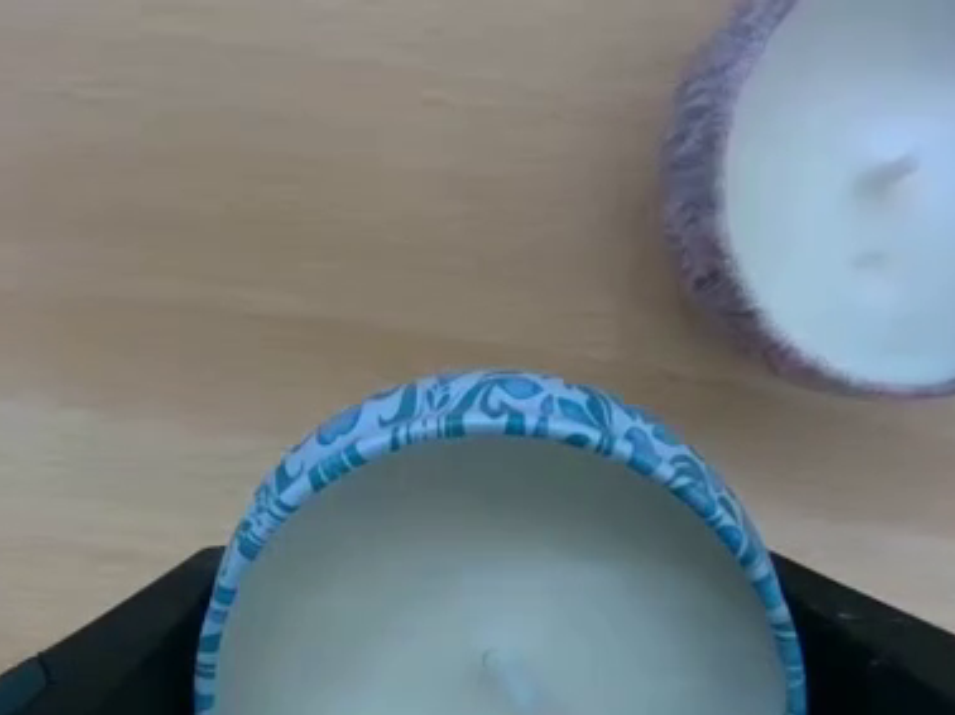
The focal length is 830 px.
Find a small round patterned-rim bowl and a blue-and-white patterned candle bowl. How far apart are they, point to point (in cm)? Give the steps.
Small round patterned-rim bowl: at (721, 279), depth: about 10.8 cm
Blue-and-white patterned candle bowl: at (504, 665), depth: about 9.0 cm
Gap in the image plane: about 5.5 cm
Depth gap = 10.8 - 9.0 = 1.8 cm
Straight-line distance = sqrt(gap in the image plane^2 + depth gap^2) = sqrt(5.5^2 + 1.8^2) = 5.8 cm
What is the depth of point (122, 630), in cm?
8.0
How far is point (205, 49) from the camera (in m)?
0.14
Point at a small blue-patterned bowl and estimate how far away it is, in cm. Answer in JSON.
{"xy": [514, 420], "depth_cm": 7.5}
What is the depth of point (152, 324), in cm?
14.7
